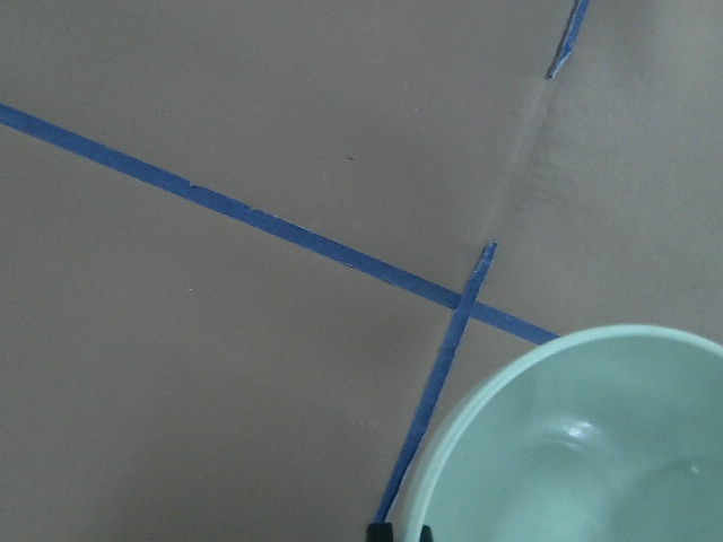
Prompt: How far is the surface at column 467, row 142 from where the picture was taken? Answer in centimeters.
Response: Approximately 31.0 centimeters.

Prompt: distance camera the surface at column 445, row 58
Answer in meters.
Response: 0.311 meters, roughly.

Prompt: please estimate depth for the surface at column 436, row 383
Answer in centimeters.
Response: It's 30.1 centimeters away.

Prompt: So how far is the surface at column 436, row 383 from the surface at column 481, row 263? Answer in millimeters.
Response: Roughly 74 millimeters.

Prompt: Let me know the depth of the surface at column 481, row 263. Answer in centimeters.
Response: Close to 30.8 centimeters.

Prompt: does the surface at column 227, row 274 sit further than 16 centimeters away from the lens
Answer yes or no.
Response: Yes

